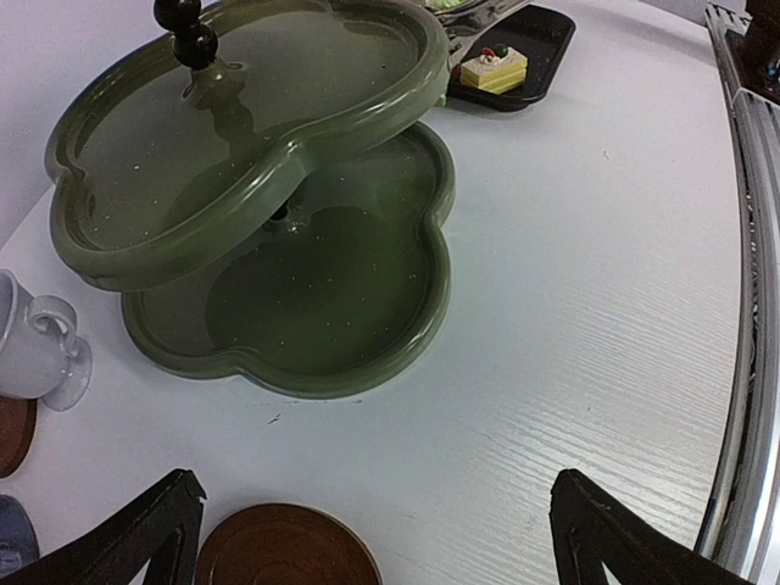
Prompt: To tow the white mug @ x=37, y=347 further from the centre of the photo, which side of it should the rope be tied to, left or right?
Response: Left.

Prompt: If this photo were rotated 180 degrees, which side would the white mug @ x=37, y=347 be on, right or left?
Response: Right.

